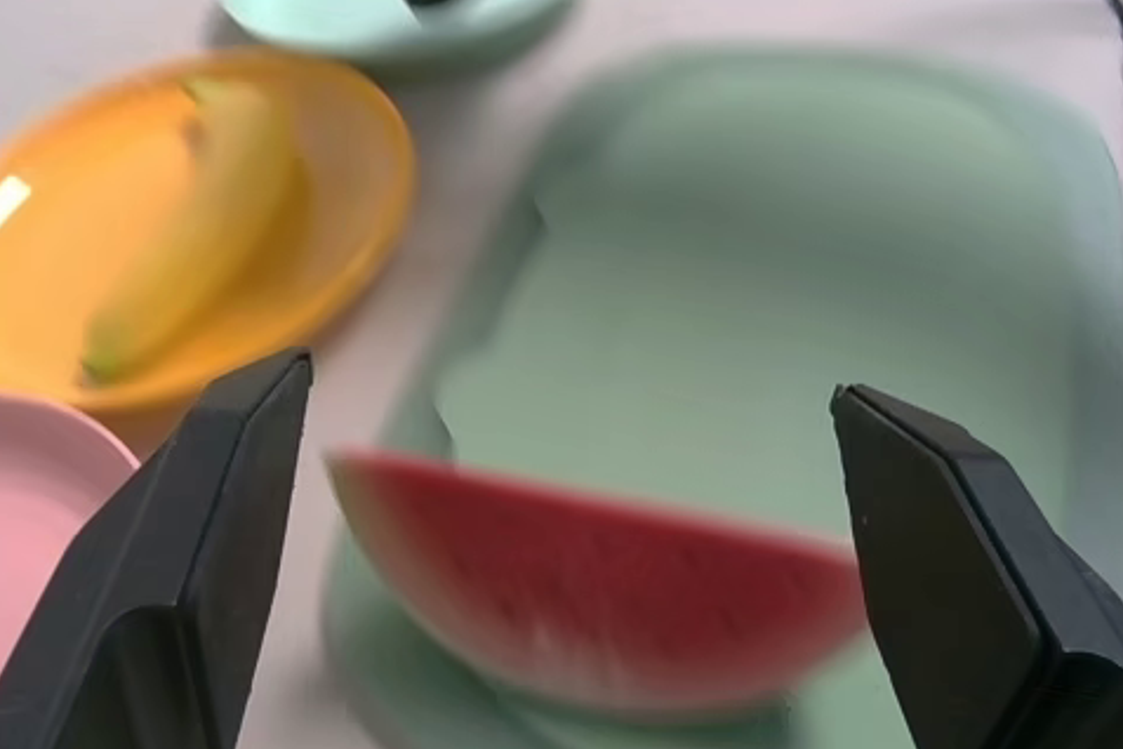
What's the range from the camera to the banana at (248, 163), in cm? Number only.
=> 36.4
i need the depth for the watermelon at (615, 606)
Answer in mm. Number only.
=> 206
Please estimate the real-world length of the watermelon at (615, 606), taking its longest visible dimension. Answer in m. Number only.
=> 0.105
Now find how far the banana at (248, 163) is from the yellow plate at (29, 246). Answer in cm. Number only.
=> 10.5
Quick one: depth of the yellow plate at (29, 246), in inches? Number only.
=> 15.3
